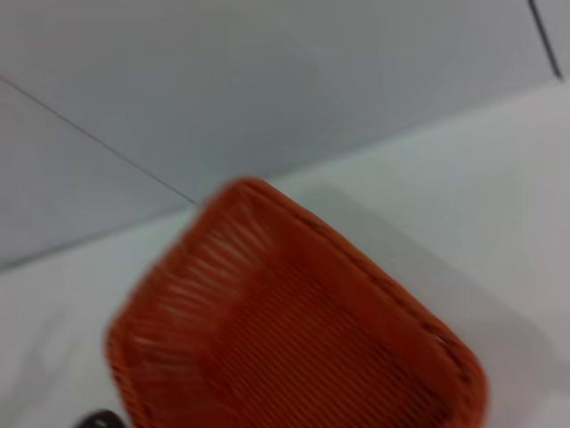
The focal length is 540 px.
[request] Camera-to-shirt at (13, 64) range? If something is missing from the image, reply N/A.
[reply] N/A
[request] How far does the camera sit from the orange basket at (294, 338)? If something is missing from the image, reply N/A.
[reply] 52.9 centimeters
